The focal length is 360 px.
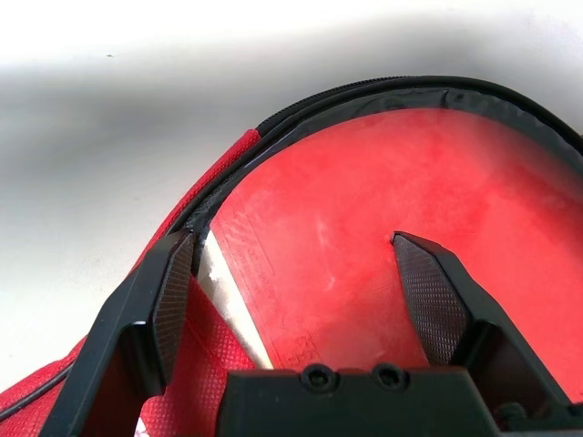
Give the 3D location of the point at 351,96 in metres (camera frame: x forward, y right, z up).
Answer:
(0.132, 0.024, 0.045)

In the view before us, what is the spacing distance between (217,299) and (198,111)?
0.071m

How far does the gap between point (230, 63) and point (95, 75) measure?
53 mm

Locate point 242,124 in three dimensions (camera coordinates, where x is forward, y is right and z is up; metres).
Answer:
(0.136, -0.017, 0.036)

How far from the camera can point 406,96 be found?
133mm

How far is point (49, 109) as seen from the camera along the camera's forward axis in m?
0.135

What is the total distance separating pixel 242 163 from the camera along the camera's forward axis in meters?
0.126

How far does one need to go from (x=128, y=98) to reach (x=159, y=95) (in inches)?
0.47

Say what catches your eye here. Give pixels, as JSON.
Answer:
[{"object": "paddle", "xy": [383, 228]}]

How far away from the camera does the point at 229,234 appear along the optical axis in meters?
0.119

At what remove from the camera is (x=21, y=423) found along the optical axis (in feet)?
0.323

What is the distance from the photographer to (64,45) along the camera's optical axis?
0.470 feet

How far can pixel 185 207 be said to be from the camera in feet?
0.396

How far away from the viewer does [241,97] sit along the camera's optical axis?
14.0 cm

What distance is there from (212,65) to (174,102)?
22 millimetres
